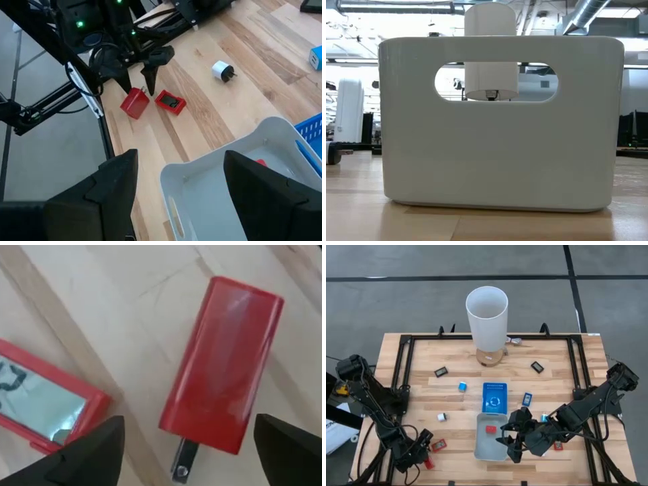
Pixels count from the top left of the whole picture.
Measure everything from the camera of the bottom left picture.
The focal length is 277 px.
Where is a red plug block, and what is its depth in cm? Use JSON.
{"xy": [221, 363], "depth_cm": 8.4}
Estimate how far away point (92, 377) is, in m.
0.13
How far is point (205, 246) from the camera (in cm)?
14.3
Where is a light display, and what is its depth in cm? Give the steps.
Pixel: (21, 393)
Opposite edges: (12, 430), (46, 362)
Size in pixels = sqrt((46 - 12)^2 + (430 - 362)^2) = 76 px
Actual size ≈ 3.2 cm
Distance from the camera = focal length * actual size / size in pixels = 277 * 3.2 / 76 = 11.7 cm
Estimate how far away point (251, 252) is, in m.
0.14
